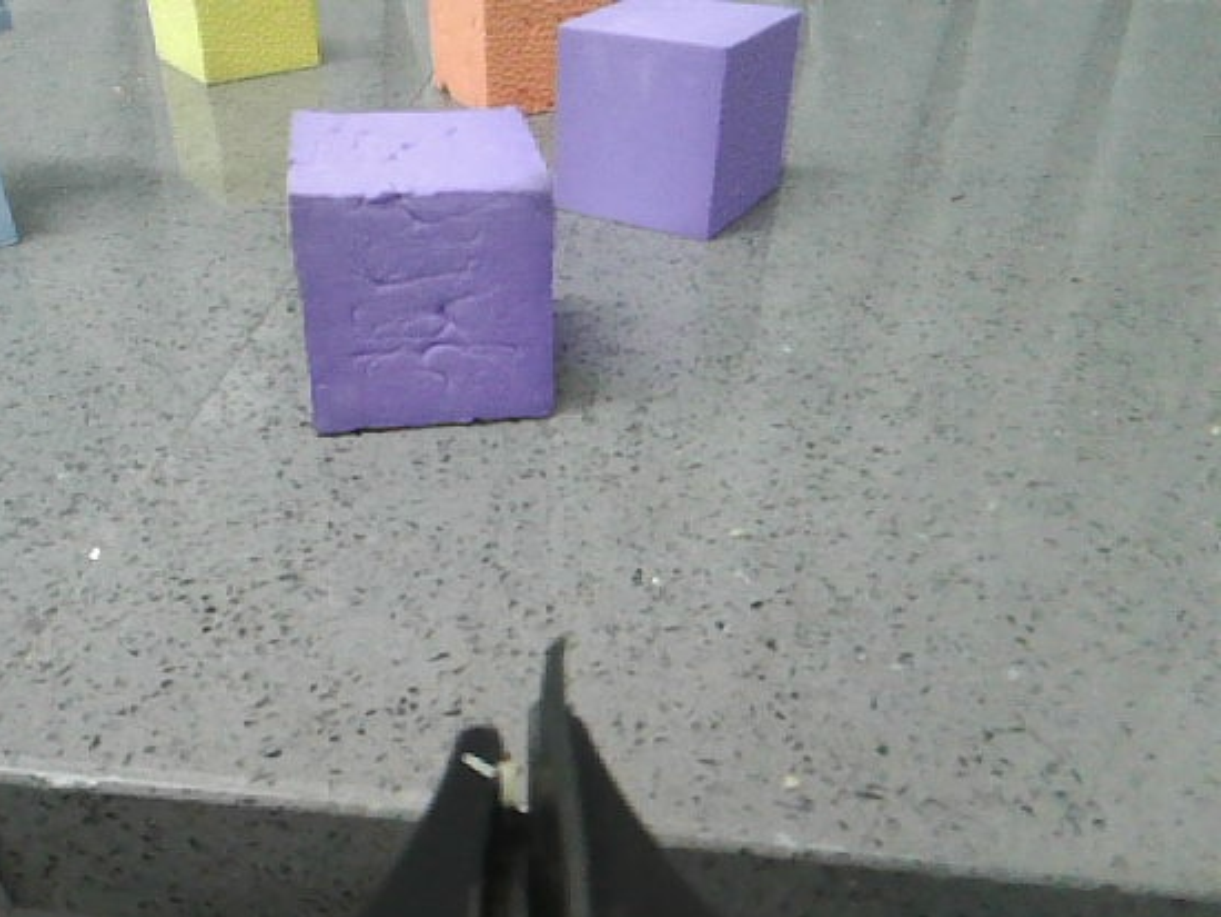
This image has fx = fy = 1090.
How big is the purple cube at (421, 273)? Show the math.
Real span ≈ 7.9 cm
Edge pixels: (419, 115), (423, 425)
Span in pixels = √((423 - 419)² + (425 - 115)²) = 310 px
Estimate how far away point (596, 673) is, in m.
0.198
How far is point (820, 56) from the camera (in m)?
0.555
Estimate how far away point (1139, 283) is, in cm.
32.9
